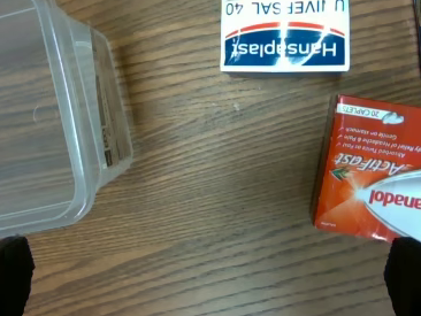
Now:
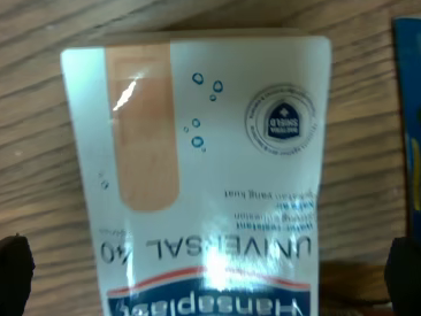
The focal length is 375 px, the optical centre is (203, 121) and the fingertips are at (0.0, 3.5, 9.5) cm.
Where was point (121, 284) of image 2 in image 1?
[234, 28]
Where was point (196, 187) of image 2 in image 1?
out of view
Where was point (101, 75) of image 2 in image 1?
out of view
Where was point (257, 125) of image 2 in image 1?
out of view
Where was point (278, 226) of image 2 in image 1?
out of view
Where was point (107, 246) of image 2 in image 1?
[230, 4]
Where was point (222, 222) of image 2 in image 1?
out of view
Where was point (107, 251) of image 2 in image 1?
[230, 7]
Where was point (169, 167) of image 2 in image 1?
out of view
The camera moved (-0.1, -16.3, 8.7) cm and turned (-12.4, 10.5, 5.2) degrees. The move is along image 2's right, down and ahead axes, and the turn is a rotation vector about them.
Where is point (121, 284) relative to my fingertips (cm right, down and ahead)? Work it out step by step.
Same point in image 1: (234, 28)
Lens distortion: small
Without the rotation = (234, 28) rotated by (12.4, -10.5, -5.2) degrees = (151, -65)
Parallax in y = -65 − 284 = -349 px
Pixels from centre = -65 − 121 = -186 px
Depth = (focal length × move down − pixels from centre × move ahead) ÷ parallax = (375 × (-16.3) − (-186) × 8.7) ÷ (-349) = (-6112.5 − (-1618.2)) ÷ (-349) = -4494.3 ÷ (-349) = 12.9 cm
Right of the camera = (x − centre x) × depth ÷ focal length = (121 − 203) × 12.9 ÷ 375 = -2.8 cm
Down from the camera = (y − centre y) × depth ÷ focal length = (284 − 121) × 12.9 ÷ 375 = 5.6 cm
From the fingertips = (right, down, depth) − fingertips = (-2.8, 5.6, 12.9) − (0.0, 3.5, 9.5) = (-2.8, 2.1, 3.4) cm
Between the fingers? no
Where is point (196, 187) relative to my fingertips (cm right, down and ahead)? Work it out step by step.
Same point in image 1: out of view, so can't triangulate
Depth ≈ 11.9 cm
Right of the camera = (x − centre x) × depth ÷ focal length = (196 − 203) × 11.9 ÷ 375 = -0.2 cm
Down from the camera = (y − centre y) × depth ÷ focal length = (187 − 121) × 11.9 ÷ 375 = 2.1 cm
From the fingertips = (right, down, depth) − fingertips = (-0.2, 2.1, 11.9) − (0.0, 3.5, 9.5) = (-0.2, -1.4, 2.4) cm
Between the fingers? no
